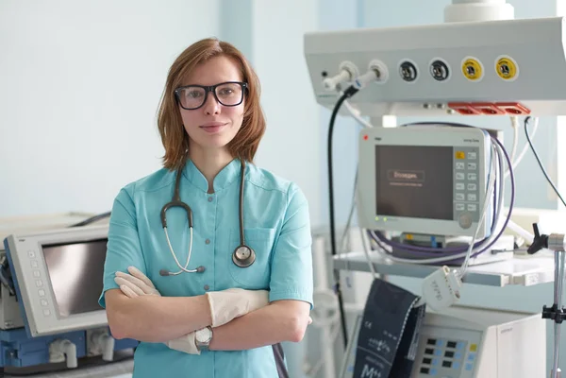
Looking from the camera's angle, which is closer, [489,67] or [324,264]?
[489,67]

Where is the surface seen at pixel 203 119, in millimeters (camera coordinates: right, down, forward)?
(-150, -131, 1590)

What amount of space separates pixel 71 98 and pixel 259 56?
814mm

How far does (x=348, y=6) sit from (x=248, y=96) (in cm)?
192

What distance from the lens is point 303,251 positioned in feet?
5.38

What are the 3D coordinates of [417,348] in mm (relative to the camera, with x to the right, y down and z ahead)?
(350, 414, 2199)

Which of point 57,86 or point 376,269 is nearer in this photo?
point 376,269

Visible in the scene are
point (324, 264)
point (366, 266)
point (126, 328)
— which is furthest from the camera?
point (324, 264)

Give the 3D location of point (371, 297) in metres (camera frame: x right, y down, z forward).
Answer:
(0.23, 0.29, 2.25)

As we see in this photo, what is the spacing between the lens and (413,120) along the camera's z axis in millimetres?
3232

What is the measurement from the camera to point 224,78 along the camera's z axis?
161cm

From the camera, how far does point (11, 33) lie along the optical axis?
2.58 meters

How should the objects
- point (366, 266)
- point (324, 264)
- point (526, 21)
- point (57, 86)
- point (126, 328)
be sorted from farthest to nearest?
point (324, 264)
point (57, 86)
point (366, 266)
point (526, 21)
point (126, 328)

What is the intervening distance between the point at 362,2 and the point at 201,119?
2.03 metres

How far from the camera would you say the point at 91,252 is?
2.13 metres

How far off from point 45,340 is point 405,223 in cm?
94

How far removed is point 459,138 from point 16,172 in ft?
4.50

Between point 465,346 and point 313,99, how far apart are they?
156 centimetres

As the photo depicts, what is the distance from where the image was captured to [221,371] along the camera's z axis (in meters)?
1.58

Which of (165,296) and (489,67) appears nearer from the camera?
(165,296)

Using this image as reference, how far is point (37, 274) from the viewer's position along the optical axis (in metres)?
2.00

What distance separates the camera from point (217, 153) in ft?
5.48

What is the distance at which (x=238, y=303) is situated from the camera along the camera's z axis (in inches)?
60.9
